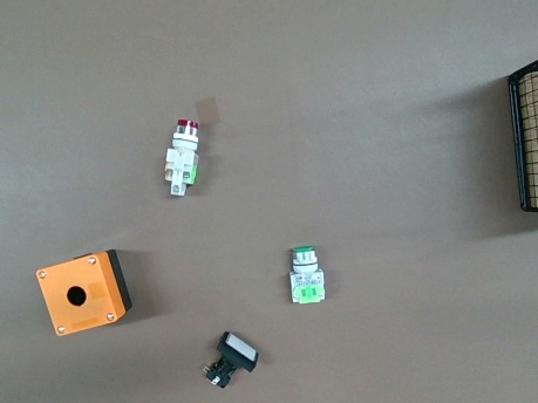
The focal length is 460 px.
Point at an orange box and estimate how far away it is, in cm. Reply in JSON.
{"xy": [86, 295], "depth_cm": 49.4}
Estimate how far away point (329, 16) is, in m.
0.51
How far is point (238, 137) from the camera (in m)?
0.53
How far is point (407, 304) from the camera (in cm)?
55.0
